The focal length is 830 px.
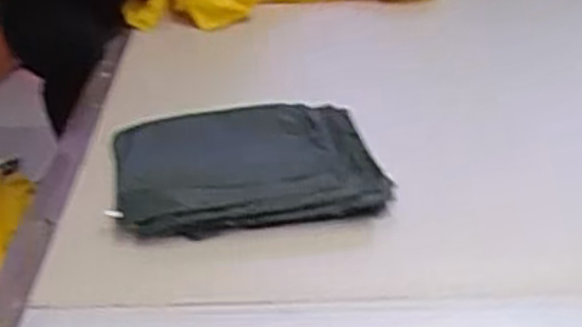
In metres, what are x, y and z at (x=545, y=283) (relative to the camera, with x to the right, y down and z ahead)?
(0.257, 0.121, 0.851)

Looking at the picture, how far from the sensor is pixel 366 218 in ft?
3.154

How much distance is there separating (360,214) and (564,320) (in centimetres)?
27.3

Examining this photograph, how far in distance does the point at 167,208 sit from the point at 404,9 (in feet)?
3.190

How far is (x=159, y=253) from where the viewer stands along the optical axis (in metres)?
0.943

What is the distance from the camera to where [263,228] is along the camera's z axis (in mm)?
955

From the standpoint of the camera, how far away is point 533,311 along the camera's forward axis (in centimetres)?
78.5

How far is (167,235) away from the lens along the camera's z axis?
946mm

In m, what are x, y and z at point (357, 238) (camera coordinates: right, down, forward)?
(0.075, 0.085, 0.932)

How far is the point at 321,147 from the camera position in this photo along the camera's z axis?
108.6cm

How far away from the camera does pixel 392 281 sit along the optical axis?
88.6cm

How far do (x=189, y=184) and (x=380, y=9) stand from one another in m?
0.856

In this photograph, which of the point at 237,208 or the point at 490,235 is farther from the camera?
the point at 490,235

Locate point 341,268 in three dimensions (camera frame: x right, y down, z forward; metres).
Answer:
(0.055, 0.115, 0.904)

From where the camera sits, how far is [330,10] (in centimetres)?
177.3

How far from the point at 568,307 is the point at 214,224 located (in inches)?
15.23

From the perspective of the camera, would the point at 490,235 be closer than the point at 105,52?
Yes

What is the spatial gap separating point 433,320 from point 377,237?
0.549 feet

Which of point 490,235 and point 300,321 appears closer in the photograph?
point 300,321

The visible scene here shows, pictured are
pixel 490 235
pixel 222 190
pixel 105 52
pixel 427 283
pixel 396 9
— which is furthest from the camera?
pixel 396 9

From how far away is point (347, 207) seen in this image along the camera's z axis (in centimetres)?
95.4

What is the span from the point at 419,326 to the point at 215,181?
0.346 meters

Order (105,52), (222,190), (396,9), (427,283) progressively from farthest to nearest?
(396,9)
(105,52)
(222,190)
(427,283)
